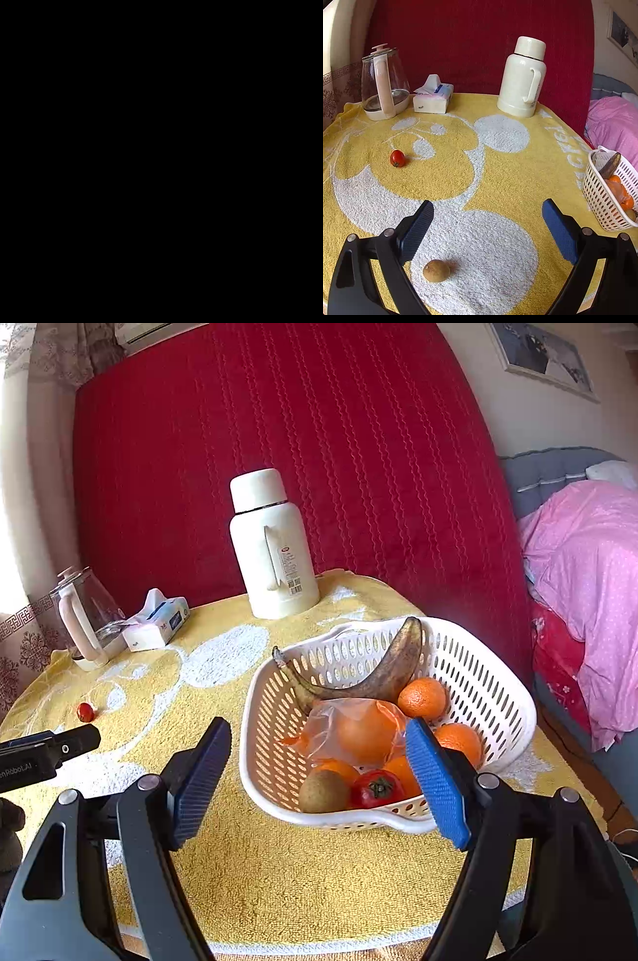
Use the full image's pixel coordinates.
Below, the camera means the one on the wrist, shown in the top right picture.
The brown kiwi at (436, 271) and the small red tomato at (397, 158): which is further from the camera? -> the small red tomato
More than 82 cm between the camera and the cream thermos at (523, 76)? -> no
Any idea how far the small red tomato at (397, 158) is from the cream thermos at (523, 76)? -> 35.8 cm
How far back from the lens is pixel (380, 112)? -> 31.7 cm
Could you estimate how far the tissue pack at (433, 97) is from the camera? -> 35.2 cm
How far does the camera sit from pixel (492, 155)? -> 27.8 cm
